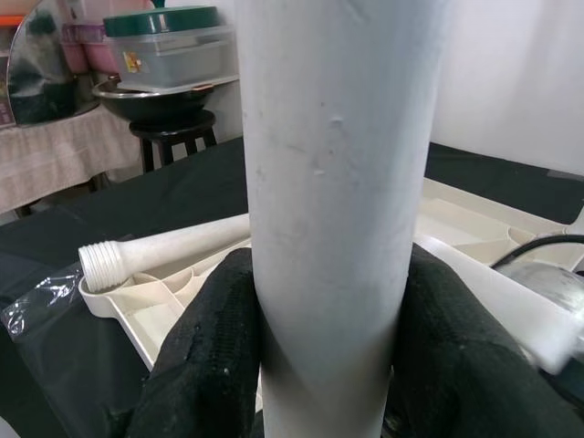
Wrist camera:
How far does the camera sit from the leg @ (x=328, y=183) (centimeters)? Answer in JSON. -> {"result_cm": 5.7}
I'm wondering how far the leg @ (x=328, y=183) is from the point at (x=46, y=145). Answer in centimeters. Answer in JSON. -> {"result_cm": 113.3}
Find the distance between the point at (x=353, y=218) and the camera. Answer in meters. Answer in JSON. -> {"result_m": 0.058}
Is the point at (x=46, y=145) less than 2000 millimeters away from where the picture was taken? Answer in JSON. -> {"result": true}
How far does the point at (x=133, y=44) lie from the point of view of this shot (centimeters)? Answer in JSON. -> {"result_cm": 90.1}
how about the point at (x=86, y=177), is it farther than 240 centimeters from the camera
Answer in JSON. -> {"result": false}
